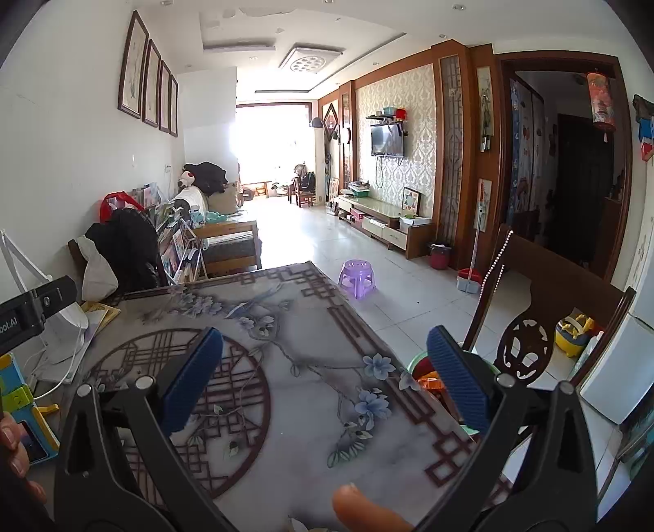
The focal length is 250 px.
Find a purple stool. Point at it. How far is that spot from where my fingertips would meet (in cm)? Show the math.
Where the fingertips would meet: at (326, 326), depth ≈ 12.9 cm
Purple stool: at (357, 278), depth ≈ 198.8 cm
Forward = object depth - fingertip depth = 198.8 - 12.9 = 185.9 cm
Right of the fingertips ≈ 26.2 cm
Down from the fingertips ≈ 13.4 cm
Total distance = √(forward² + right² + down²) = √(185.9² + 26.2² + 13.4²) = 188.2 cm
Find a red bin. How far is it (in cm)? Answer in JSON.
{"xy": [441, 255], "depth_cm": 229.5}
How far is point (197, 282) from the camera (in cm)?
72.0
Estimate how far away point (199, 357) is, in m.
0.085
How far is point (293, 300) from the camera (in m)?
0.634
